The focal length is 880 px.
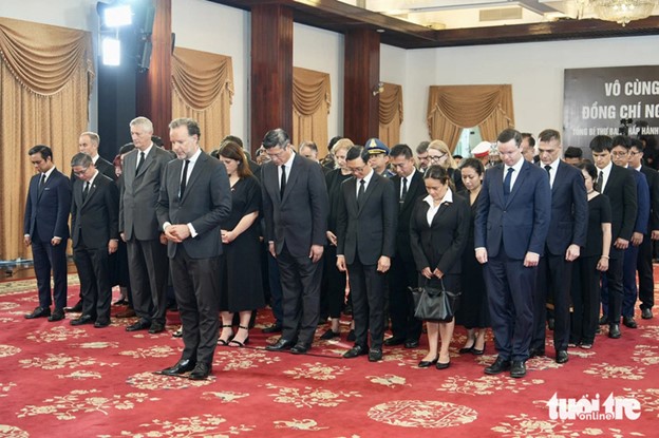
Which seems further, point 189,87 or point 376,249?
point 189,87

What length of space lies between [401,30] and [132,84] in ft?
19.9

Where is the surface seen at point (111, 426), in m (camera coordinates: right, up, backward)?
(-1.09, -1.04, -4.41)

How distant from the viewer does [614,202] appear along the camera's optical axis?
693cm

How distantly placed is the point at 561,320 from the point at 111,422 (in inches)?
121

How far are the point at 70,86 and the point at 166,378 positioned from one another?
5.88 meters

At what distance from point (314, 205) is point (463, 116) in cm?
1128

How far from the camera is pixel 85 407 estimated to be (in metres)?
4.76

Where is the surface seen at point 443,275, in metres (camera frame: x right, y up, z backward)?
(0.74, -0.37, -5.69)

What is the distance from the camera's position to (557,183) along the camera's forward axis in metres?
5.85

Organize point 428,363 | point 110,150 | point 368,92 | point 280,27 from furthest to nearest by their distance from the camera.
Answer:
point 368,92, point 280,27, point 110,150, point 428,363

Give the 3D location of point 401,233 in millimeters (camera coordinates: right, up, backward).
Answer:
(517, -106, -6277)

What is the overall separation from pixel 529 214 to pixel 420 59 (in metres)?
12.2

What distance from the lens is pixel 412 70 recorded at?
1731 centimetres

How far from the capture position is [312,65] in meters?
14.6

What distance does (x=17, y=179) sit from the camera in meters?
9.87

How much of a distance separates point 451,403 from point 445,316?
77 centimetres

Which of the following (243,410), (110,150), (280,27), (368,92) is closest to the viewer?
(243,410)

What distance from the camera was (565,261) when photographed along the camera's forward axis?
5.88 meters

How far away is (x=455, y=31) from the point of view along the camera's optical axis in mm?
16188

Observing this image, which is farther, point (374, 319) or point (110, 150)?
point (110, 150)

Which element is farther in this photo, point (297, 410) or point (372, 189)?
point (372, 189)

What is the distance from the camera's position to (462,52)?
17.0m
